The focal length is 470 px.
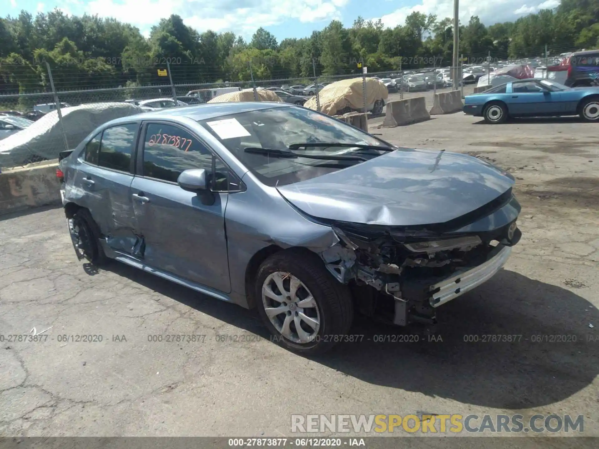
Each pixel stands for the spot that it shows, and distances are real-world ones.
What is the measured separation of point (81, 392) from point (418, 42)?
77401 millimetres

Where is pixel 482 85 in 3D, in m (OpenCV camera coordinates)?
(9.84, -7.48, 25.27)

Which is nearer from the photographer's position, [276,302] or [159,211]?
[276,302]

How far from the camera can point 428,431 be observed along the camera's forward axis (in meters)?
2.64

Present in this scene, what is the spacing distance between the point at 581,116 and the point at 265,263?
45.6 feet

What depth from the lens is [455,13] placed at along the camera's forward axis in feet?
82.7

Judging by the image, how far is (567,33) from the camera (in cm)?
6662

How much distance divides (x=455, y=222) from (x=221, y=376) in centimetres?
190

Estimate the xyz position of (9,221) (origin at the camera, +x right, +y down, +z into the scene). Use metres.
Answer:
(-4.92, -0.06, 7.95)

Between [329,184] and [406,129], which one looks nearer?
[329,184]

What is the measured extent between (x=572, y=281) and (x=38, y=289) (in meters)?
5.29

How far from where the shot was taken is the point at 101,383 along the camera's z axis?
3.35 meters

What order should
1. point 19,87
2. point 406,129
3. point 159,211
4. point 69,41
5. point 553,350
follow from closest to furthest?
point 553,350
point 159,211
point 406,129
point 19,87
point 69,41

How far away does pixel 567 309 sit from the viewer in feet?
12.3

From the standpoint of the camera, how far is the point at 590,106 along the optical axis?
13.5 metres

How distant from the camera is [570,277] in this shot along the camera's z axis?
14.0 ft

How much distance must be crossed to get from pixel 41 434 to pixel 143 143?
2.53 m

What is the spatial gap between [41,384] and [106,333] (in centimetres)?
70

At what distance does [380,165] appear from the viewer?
3746 millimetres

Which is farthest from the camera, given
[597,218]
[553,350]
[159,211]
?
[597,218]

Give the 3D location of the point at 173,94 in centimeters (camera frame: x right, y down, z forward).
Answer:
(-320, -331, 1189)

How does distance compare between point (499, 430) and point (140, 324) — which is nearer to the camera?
point (499, 430)

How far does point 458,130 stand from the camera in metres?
14.7
